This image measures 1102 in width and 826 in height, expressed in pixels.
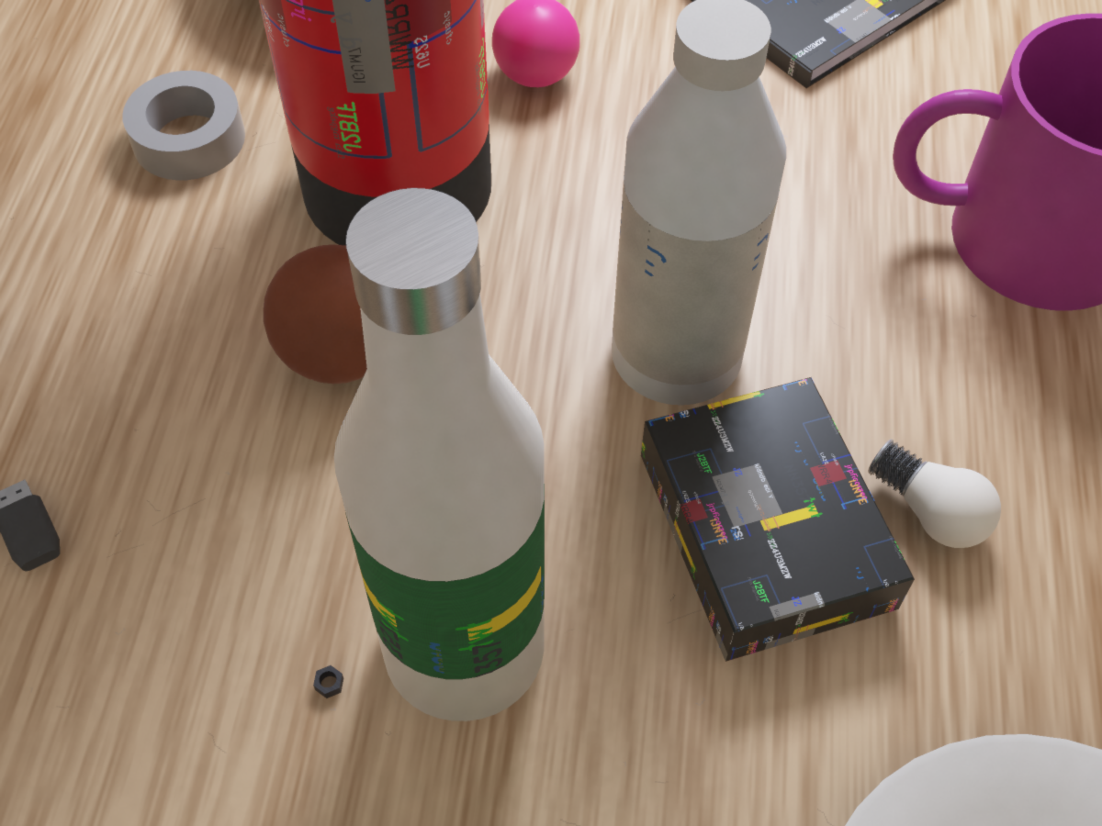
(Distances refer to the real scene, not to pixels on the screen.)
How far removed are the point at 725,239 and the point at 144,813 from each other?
0.933ft

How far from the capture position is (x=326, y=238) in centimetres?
60.2

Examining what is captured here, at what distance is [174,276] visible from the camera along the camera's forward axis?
590 millimetres

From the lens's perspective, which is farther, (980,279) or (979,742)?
(980,279)

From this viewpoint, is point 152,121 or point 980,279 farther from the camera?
point 152,121

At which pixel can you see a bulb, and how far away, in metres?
(940, 496), 0.500 metres

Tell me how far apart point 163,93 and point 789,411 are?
333 millimetres

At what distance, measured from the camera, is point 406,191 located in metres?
0.309

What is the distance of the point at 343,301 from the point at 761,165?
17.1 centimetres

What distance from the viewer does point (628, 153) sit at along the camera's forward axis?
0.464m

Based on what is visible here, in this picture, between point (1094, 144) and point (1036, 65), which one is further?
point (1094, 144)

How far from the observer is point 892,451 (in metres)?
0.517

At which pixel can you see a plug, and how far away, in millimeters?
(27, 527), 512 millimeters

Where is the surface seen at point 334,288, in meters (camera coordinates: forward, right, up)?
(0.516, -0.084, 0.048)

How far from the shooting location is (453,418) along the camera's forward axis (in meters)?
0.339

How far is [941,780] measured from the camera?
0.452 m

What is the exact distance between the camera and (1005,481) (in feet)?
1.754

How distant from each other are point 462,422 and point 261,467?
0.715 feet

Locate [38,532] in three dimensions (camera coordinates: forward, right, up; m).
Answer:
(0.511, -0.197, -0.046)
